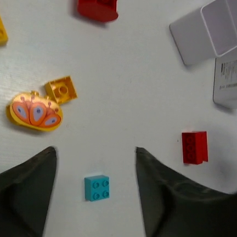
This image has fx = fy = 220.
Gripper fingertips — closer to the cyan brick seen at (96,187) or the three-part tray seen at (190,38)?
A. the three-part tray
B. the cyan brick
B
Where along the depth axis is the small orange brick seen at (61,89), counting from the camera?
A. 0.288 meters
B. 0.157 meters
A
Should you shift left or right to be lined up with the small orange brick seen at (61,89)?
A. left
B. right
A
